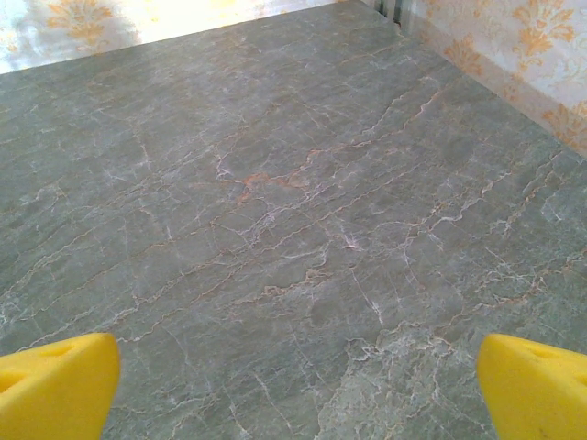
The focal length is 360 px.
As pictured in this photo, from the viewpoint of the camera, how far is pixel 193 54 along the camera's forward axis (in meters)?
0.367

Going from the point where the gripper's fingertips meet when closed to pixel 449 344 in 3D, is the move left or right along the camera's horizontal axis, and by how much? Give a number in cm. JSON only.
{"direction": "right", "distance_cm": 6.8}

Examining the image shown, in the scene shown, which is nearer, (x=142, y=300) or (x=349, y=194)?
(x=142, y=300)

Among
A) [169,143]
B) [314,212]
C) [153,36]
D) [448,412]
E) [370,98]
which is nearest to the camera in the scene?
[448,412]

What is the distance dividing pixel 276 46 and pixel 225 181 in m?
0.201

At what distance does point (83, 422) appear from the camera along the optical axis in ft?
0.263

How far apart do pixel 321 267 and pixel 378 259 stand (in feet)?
0.100

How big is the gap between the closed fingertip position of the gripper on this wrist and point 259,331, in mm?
80

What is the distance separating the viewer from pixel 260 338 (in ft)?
0.548

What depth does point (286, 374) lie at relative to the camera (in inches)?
6.13

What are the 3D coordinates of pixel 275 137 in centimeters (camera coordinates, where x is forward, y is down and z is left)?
(26.6, -5.9, 1.6)

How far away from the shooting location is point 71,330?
0.175m

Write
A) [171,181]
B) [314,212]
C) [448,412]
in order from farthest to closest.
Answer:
[171,181]
[314,212]
[448,412]

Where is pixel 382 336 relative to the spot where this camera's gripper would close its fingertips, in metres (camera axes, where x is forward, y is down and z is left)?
(0.070, 0.020, -0.039)

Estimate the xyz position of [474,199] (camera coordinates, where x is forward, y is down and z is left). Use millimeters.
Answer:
(214, -11, -107)

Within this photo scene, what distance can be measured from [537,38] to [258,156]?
261 millimetres

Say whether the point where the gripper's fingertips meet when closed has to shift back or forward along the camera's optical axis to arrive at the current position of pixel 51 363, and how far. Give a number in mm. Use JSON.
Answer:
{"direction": "back", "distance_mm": 20}

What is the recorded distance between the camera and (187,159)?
25.7cm

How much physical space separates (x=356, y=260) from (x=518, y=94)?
26.7 cm

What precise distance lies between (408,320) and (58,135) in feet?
0.974

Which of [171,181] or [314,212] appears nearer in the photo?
[314,212]

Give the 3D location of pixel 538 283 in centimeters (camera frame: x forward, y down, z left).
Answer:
(17.6, 3.3, -12.0)

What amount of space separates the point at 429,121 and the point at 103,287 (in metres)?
0.243

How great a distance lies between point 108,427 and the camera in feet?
0.480

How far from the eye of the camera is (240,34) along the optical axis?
0.393 metres

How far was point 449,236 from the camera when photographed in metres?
0.198

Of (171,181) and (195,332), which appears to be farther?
(171,181)
